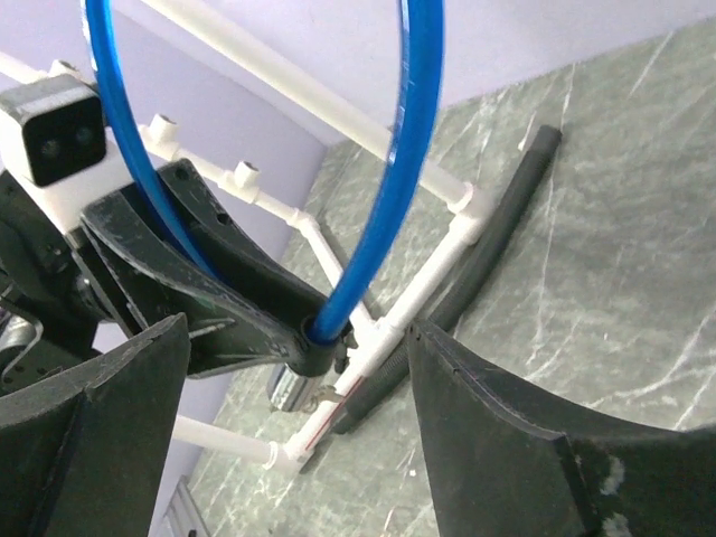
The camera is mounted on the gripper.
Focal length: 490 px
What lateral offset do the fingertips have to make up to be aligned with the black ribbed hose?
a) 144 millimetres left
b) 144 millimetres right
b

Along the tool's pointing axis, how far past the tip is the black ribbed hose?
a) 208 millimetres
b) 118 millimetres
a

